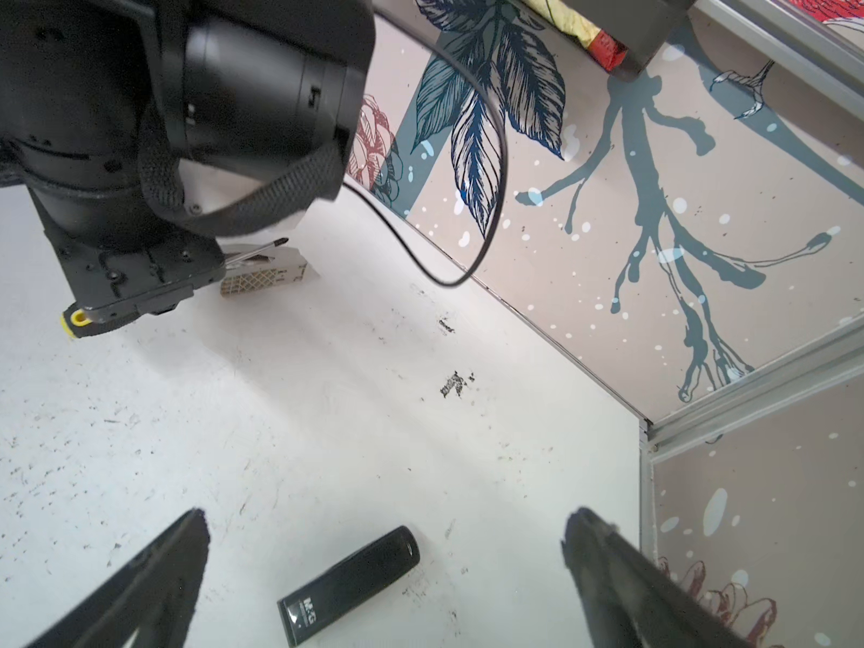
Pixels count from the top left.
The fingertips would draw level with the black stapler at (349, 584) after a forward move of 4 inches.
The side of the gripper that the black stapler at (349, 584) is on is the left.
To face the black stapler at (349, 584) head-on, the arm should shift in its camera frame down.
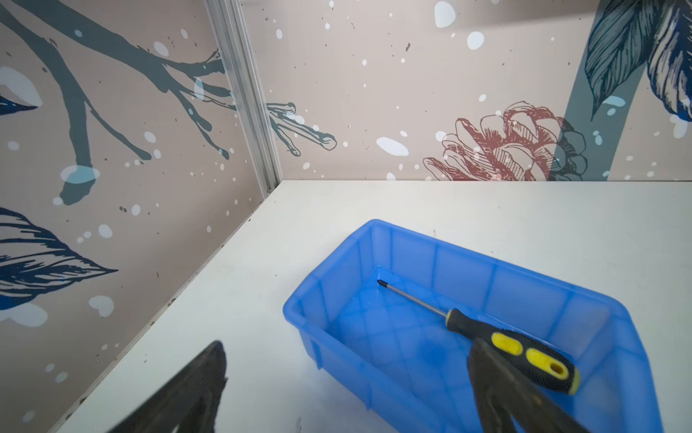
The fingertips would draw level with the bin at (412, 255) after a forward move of 5 inches.
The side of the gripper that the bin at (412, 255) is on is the right.
